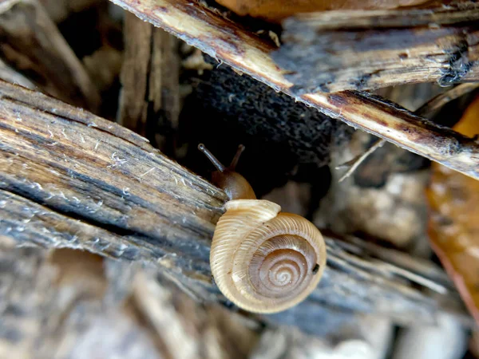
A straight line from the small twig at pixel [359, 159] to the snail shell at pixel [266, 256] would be 0.5in long.
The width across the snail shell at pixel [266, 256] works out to 0.5in.
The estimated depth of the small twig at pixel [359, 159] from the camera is 2.4in.
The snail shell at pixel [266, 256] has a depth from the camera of 2.4in.
